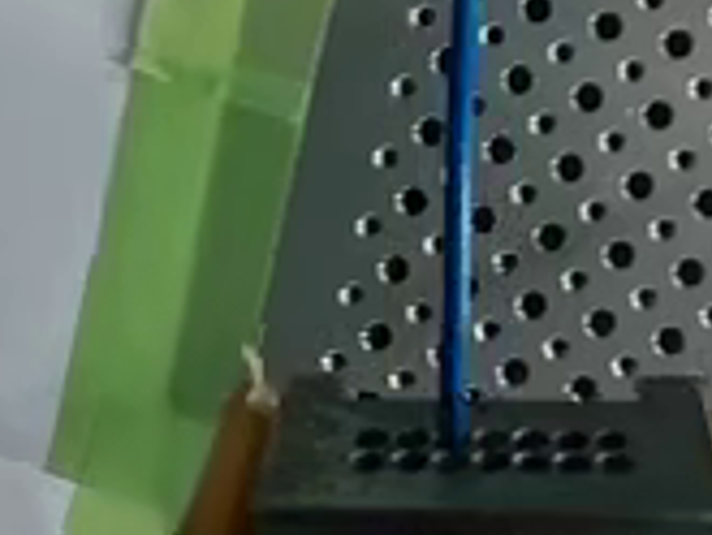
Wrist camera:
| sensor-to-spot at pixel [110, 286] distance | 37.9 cm. |
| the spot at pixel [148, 122] distance from the spot at pixel [110, 286] | 4.8 cm. |
| the spot at pixel [148, 122] camera distance | 37.2 cm. |
| the spot at pixel [196, 66] → the spot at pixel [627, 321] length | 14.0 cm. |
| the spot at pixel [394, 304] observed depth | 36.7 cm. |
| viewer distance to the spot at pixel [356, 308] | 36.9 cm. |
